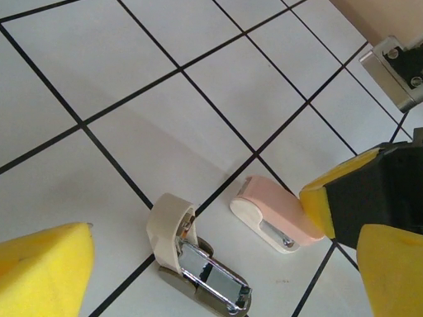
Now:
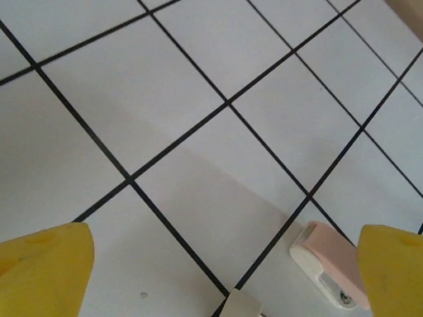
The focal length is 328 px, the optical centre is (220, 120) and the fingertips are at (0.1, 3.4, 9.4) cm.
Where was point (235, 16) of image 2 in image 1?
[190, 0]
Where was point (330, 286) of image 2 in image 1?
[270, 232]
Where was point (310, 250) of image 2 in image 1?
[249, 200]
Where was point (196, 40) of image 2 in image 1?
[152, 16]
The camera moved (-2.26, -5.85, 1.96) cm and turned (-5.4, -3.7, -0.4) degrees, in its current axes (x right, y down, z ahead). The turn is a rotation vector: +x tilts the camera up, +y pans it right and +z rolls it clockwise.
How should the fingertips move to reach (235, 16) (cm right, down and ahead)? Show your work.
Same point in image 1: (190, 0)
Lens distortion: small
Without the rotation = (190, 0) rotated by (5.4, 3.7, 0.4) degrees = (211, -36)
Disparity in y = -36 − 16 = -52 px
Pixels from centre = -36 − 120 = -156 px
Depth = (focal length × move down − pixels from centre × move ahead) ÷ disparity = (328 × (-5.85) − (-156) × 1.96) ÷ (-52) = (-1918.8 − (-305.76)) ÷ (-52) = -1613.04 ÷ (-52) = 31.0 cm
Right of the camera = (x − centre x) × depth ÷ focal length = (235 − 220) × 31.0 ÷ 328 = 1.4 cm
Down from the camera = (y − centre y) × depth ÷ focal length = (16 − 120) × 31.0 ÷ 328 = -9.8 cm
Offset = (right, down, depth) − fingertips = (1.4, -9.8, 31.0) − (0.1, 3.4, 9.4) = (1.3, -13.2, 21.6) cm
Would closing now pinch that exact spot? no
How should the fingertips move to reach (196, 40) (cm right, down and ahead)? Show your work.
Same point in image 1: (152, 16)
Lens distortion: small
Without the rotation = (152, 16) rotated by (5.4, 3.7, 0.4) degrees = (173, -18)
Disparity in y = -18 − 40 = -58 px
Pixels from centre = -18 − 120 = -138 px
Depth = (focal length × move down − pixels from centre × move ahead) ÷ disparity = (328 × (-5.85) − (-138) × 1.96) ÷ (-58) = (-1918.8 − (-270.48)) ÷ (-58) = -1648.32 ÷ (-58) = 28.4 cm
Right of the camera = (x − centre x) × depth ÷ focal length = (196 − 220) × 28.4 ÷ 328 = -2.1 cm
Down from the camera = (y − centre y) × depth ÷ focal length = (40 − 120) × 28.4 ÷ 328 = -6.9 cm
Offset = (right, down, depth) − fingertips = (-2.1, -6.9, 28.4) − (0.1, 3.4, 9.4) = (-2.2, -10.3, 19.0) cm
Would closing now pinch that exact spot? no
